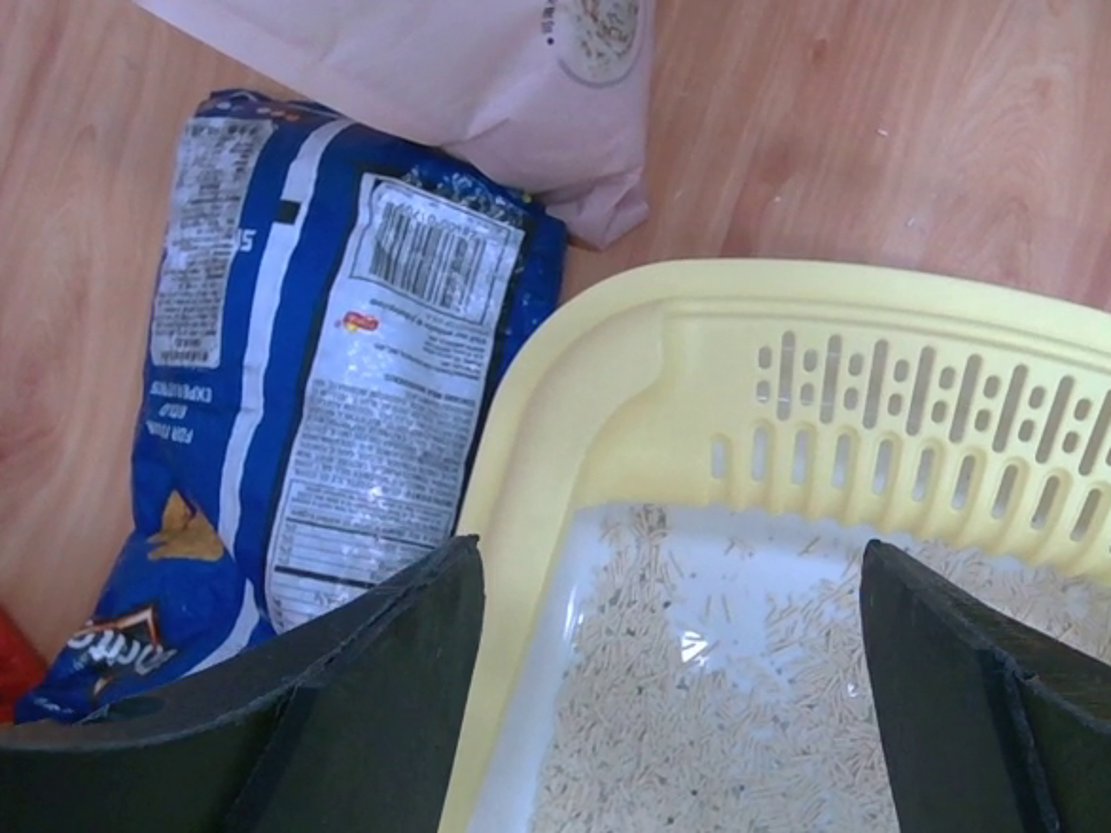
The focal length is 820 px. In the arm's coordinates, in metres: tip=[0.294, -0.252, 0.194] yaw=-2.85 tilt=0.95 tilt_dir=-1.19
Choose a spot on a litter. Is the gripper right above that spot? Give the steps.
Litter: at (710, 760)
Where the gripper would land: (724, 532)
Error right in the picture ≈ -0.005 m
Error up in the picture ≈ -0.092 m
Picture right, in the arm's axes = (cos(yaw), sin(yaw)) = (cos(-2.85), sin(-2.85)) = (-0.958, -0.287)
Picture up, in the arm's axes = (-sin(yaw), cos(yaw)) = (0.287, -0.958)
Move = error right × picture right + error up × picture up = -0.005 × (-0.958, -0.287) + (-0.092) × (0.287, -0.958) = (-0.022, 0.090) m
Goal = tip + move = (0.294, -0.252) + (-0.022, 0.090) = (0.272, -0.162) m
Distance to move = √((-0.022)² + 0.090²) = 0.093 m
Lined up (within 0.02 m)? 0.093 ≥ 0.02, so no
